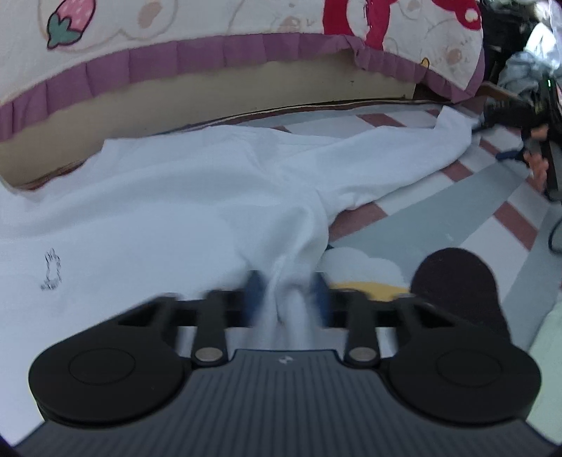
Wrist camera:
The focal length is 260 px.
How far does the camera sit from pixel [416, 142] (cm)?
Estimated at 30.9 cm.

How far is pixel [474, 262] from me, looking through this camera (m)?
Roughly 0.186 m.

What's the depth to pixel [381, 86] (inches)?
I'd estimate 17.7 in.

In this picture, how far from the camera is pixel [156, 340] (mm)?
Roughly 64 mm from the viewpoint.

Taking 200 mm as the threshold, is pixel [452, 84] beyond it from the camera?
yes

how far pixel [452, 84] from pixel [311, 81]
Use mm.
I'd say 353 mm.

